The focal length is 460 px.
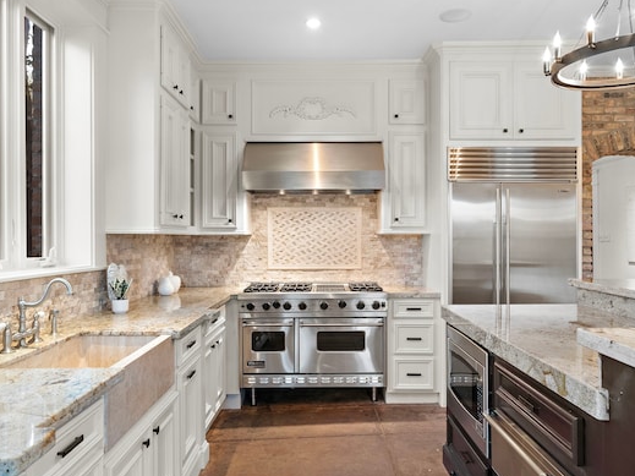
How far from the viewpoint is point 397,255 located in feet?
14.5

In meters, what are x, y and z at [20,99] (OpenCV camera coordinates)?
(-1.50, -0.70, 2.35)

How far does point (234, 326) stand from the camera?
3.82 m

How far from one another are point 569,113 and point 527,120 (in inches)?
13.3

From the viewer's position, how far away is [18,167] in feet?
7.68

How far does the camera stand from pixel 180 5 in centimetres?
313

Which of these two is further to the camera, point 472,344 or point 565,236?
point 565,236

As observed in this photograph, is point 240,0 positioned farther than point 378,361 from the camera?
No

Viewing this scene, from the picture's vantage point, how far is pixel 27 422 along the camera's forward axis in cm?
117

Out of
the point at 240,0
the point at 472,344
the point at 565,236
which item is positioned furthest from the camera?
the point at 565,236

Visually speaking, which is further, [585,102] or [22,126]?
[585,102]

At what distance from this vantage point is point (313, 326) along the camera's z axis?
3.82 meters

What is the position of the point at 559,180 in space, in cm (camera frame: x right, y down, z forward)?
(196, -47, 371)

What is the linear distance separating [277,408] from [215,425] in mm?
532

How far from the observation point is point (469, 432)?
2.31 meters

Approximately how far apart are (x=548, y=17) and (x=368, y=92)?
1.49 m

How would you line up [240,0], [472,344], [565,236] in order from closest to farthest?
[472,344], [240,0], [565,236]

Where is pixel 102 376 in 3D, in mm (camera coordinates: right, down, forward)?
(-710, 456, 1538)

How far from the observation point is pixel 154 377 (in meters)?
2.01

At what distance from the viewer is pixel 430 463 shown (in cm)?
291

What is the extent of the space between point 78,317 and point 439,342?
2.67m

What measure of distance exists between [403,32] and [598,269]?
18.8 ft

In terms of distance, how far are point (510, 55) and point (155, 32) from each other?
2.73 meters
